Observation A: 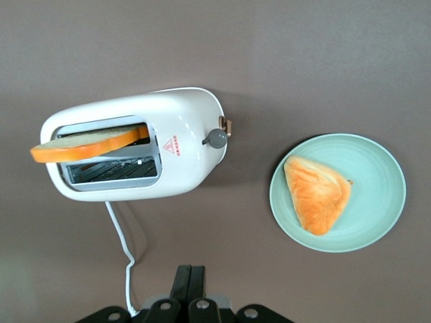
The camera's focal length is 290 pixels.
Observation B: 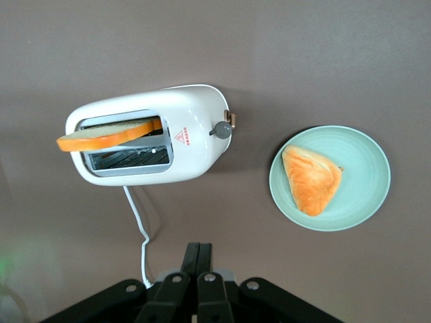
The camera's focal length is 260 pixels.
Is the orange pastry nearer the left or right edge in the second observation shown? Right
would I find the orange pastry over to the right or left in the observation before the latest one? Right
